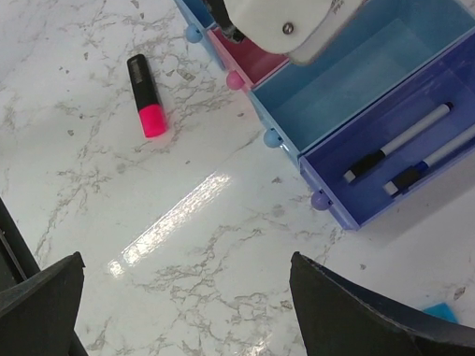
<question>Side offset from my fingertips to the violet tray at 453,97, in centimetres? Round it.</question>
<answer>Right by 25 cm.</answer>
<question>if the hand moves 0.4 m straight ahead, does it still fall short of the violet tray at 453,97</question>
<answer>No.</answer>
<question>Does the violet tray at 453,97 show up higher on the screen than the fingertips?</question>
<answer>Yes.</answer>
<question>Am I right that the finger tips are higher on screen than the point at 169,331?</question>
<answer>Yes.</answer>
